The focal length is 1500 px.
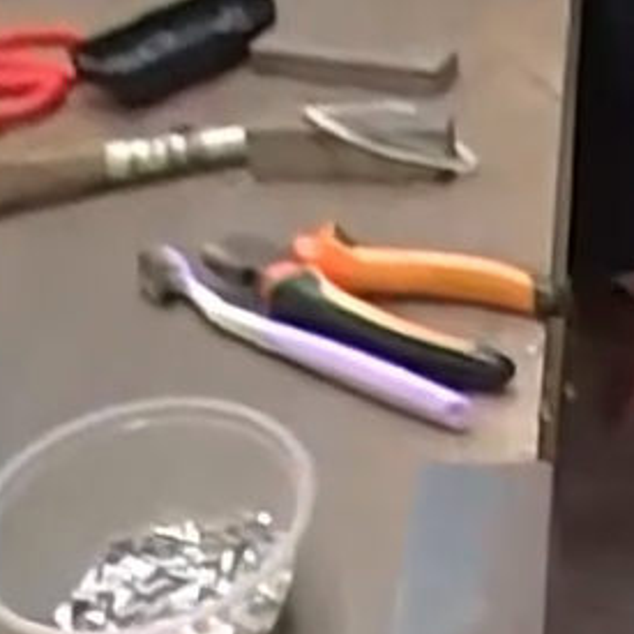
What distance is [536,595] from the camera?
47.1 cm

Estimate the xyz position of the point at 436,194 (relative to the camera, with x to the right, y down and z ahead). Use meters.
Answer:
(0.055, -0.056, 0.696)

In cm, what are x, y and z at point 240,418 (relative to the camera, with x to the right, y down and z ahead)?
(-2.5, 3.3, 49.1)

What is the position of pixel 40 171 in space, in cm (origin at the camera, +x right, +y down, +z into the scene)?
(-13.0, -6.8, 73.8)

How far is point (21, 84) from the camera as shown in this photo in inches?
32.85

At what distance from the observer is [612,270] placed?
4.589 ft

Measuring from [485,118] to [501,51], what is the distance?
0.07m

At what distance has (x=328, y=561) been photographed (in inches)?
19.29

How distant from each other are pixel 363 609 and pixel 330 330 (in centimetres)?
13.7

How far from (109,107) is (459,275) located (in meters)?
0.28

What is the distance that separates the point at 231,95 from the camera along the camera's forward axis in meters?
0.80

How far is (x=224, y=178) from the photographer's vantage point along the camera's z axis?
73.1 cm

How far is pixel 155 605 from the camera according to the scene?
0.49 metres

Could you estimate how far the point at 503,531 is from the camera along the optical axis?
48.8 centimetres

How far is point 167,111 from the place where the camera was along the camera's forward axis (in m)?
0.80

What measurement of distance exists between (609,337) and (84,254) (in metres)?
0.79
